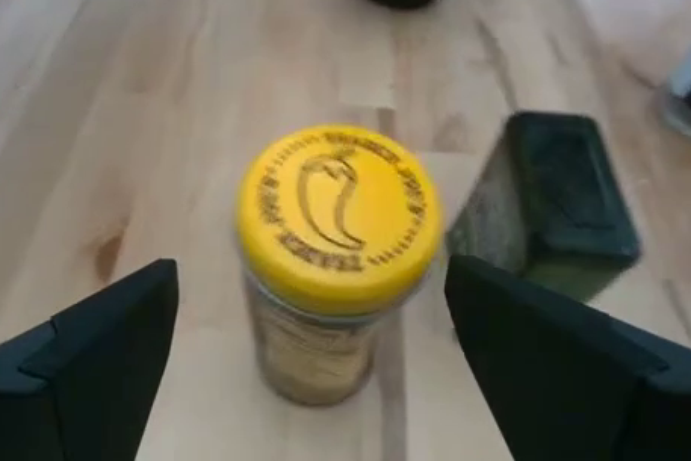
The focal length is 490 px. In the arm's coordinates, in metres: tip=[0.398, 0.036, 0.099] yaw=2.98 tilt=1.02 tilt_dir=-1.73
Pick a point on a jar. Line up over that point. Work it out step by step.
Jar: at (337, 263)
Going straight down, the gripper lands at: (320, 279)
Offset right in the image: about 0.003 m
Offset up in the image: about 0.000 m
Image right, in the arm's axes = (cos(yaw), sin(yaw)) = (cos(2.98), sin(2.98)) = (-0.987, 0.161)
Image up, in the arm's axes = (-sin(yaw), cos(yaw)) = (-0.161, -0.987)
Move = offset right * image right + offset up * image up = 0.003 * (-0.987, 0.161) + 0.000 * (-0.161, -0.987) = (-0.003, 0.000) m
New position = tip + move = (0.398, 0.036) + (-0.003, 0.000) = (0.395, 0.036) m
Length of the move = sqrt((-0.003)^2 + 0.000^2) = 0.003 m
Lined up before the move (within 0.02 m)? 0.003 < 0.02, so yes
